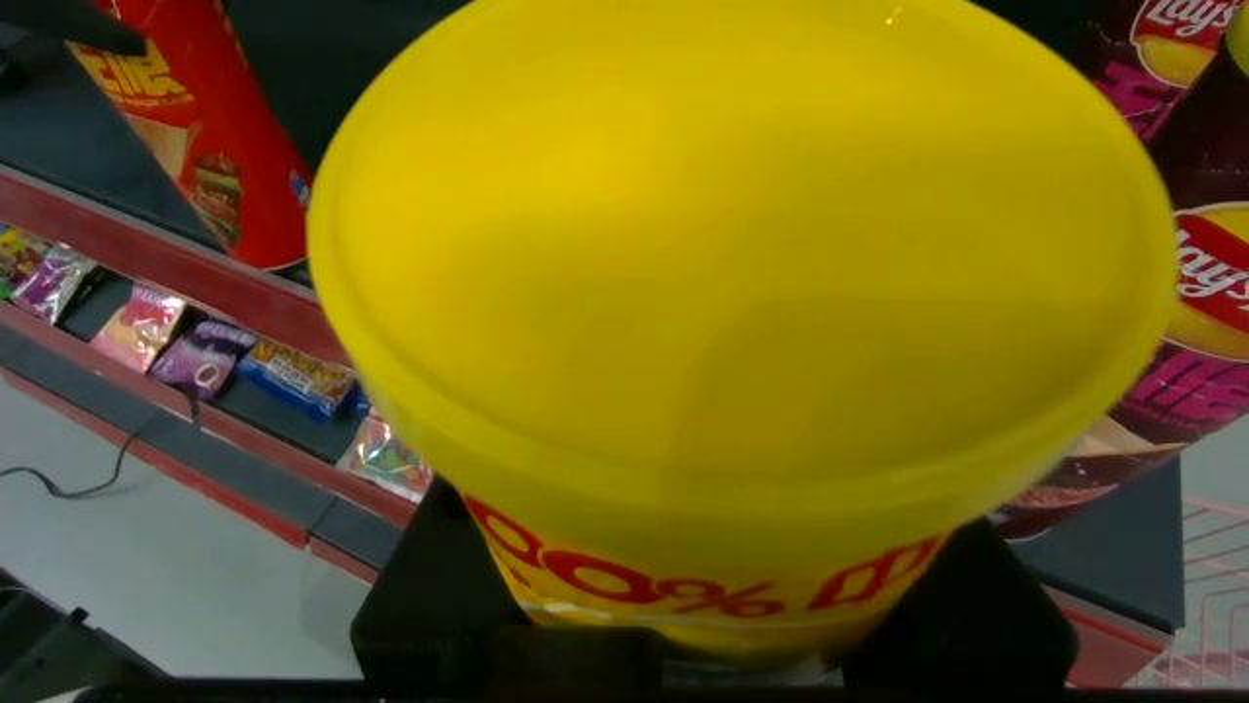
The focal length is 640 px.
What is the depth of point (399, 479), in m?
0.744
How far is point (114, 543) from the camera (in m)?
1.213
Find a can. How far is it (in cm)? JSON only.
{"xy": [184, 94], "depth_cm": 28.8}
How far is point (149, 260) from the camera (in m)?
0.418
